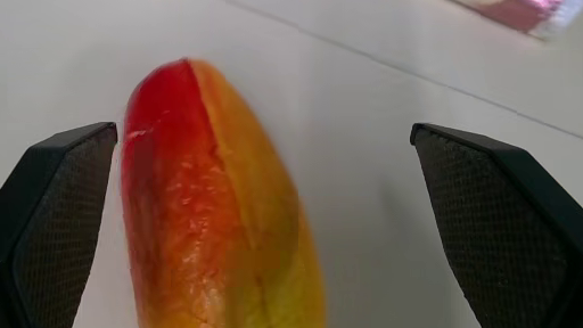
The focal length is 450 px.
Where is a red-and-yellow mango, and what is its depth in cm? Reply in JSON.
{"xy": [220, 230], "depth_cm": 10.4}
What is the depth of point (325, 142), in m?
0.185
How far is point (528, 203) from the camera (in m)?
0.065
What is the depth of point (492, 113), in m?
0.215
